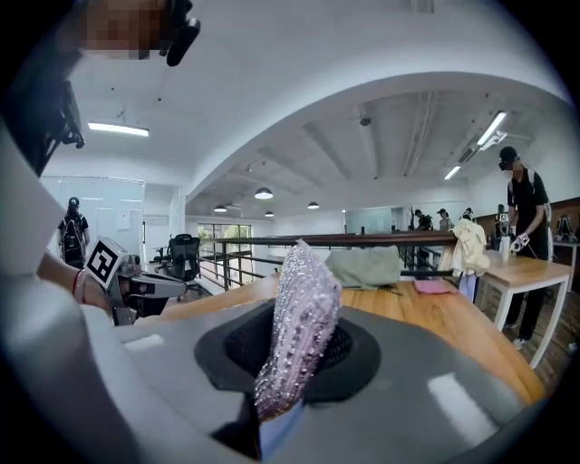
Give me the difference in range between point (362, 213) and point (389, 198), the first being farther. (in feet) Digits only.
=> 2.8
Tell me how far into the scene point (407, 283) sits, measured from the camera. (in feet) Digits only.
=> 1.7
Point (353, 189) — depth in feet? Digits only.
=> 17.3
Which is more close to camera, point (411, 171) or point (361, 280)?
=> point (361, 280)
